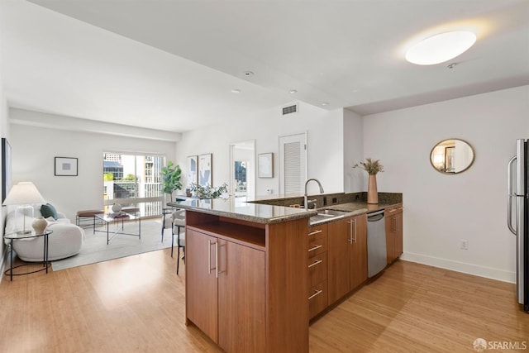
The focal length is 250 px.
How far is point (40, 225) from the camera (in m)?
3.502
